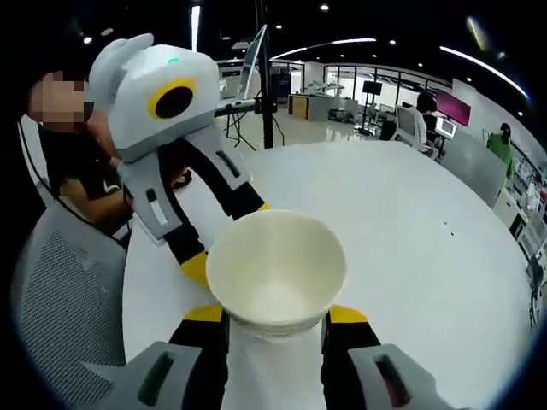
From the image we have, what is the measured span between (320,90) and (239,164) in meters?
5.39

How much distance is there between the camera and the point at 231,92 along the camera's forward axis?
14.510 feet

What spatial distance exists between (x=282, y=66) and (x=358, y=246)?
664.7 cm

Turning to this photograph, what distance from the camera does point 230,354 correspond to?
134mm

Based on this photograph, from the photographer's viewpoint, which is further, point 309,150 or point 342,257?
point 309,150

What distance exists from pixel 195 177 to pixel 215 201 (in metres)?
0.13

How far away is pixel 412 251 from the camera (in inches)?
8.89

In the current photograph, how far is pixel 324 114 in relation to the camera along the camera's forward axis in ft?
13.51

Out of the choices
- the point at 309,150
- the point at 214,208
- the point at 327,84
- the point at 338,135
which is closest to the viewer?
the point at 214,208

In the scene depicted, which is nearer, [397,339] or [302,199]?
[397,339]

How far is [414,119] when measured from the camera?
1.15 metres

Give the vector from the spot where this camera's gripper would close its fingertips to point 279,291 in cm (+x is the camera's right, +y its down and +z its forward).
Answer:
(-0.8, -0.9, -2.1)

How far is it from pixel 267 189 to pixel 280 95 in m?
6.26

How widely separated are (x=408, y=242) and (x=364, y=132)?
4450 millimetres

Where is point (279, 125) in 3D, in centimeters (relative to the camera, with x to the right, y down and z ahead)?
(11.4, -210.3, 367.5)

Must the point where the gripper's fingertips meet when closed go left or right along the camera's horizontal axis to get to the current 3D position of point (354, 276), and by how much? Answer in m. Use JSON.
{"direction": "right", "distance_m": 0.089}

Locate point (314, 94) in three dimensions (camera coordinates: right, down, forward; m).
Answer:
(1.084, -3.448, 4.011)

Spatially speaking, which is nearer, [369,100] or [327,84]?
[369,100]

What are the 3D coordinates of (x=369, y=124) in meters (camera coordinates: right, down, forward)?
(2.382, -2.385, 3.604)

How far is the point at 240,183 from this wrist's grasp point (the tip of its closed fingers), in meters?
0.09

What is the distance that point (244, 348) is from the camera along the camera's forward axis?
0.463 ft

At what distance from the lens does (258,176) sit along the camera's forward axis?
0.39m

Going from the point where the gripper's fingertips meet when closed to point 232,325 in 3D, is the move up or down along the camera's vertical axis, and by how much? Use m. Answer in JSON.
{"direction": "down", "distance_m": 0.054}

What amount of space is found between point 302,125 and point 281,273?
14.421ft

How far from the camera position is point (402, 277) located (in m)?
0.19

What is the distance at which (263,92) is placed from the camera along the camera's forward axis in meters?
0.50

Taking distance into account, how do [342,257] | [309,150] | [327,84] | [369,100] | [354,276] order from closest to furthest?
[342,257], [354,276], [309,150], [369,100], [327,84]
